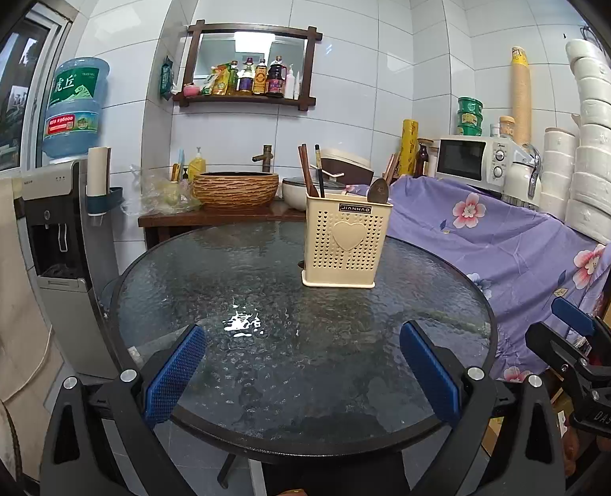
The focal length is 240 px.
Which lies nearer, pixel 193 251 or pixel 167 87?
pixel 193 251

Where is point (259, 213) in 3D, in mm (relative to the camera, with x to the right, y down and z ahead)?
(-181, -135, 934)

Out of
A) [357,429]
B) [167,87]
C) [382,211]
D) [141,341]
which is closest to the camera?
[357,429]

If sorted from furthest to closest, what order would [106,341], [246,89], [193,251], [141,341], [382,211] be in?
[246,89] → [106,341] → [193,251] → [382,211] → [141,341]

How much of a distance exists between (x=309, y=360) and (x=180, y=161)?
1248 millimetres

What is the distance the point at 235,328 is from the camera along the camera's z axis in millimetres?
302

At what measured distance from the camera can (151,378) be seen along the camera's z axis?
2.58 inches

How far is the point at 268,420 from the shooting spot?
0.178 meters

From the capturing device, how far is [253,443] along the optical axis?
0.150 m

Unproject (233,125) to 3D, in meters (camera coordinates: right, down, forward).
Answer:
(-0.391, -0.670, 1.168)

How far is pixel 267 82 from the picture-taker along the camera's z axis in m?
1.039

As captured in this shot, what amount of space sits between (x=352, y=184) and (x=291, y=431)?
3.830 feet

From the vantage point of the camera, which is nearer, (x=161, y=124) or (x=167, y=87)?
(x=167, y=87)

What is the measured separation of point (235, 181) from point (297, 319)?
0.692 m

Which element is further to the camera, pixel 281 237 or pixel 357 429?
pixel 281 237

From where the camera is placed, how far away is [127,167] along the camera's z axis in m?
0.755

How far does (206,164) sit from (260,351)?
1205mm

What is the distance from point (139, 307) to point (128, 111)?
34.53 inches

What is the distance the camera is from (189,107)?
106.3 cm

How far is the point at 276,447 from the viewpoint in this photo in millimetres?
149

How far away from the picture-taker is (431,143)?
1.198 m

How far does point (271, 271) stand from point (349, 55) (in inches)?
57.23

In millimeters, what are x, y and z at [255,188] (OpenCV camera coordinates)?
(-197, -236, 924)
